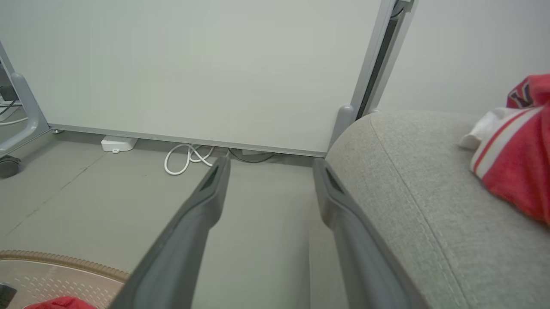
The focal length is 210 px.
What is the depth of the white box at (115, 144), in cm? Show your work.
True span ≈ 10.1 cm
Opposite edges: (101, 143), (133, 146)
Apparent span = √((133 − 101)² + (146 − 143)²) = 32 px
Distance = focal length × true span / apparent span = 210 × 10.1 / 32 = 66.3 cm
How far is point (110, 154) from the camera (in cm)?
68.1
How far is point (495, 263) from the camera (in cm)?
11.1
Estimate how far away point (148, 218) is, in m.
0.507
